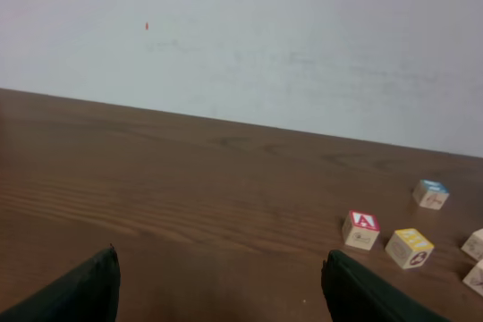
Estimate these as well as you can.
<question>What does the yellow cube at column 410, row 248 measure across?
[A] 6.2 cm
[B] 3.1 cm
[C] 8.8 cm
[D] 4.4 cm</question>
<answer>[D]</answer>
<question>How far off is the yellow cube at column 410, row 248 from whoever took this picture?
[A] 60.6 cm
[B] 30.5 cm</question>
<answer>[B]</answer>
